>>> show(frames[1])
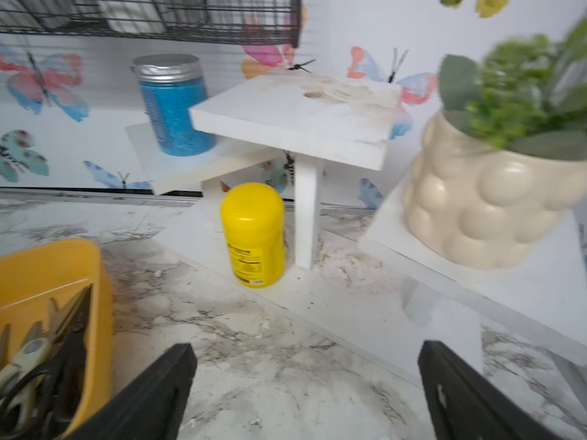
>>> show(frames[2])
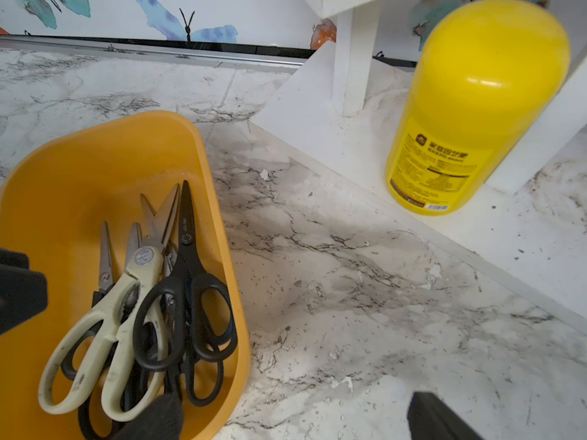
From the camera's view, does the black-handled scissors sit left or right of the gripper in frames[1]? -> left
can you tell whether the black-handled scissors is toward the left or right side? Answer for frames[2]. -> left
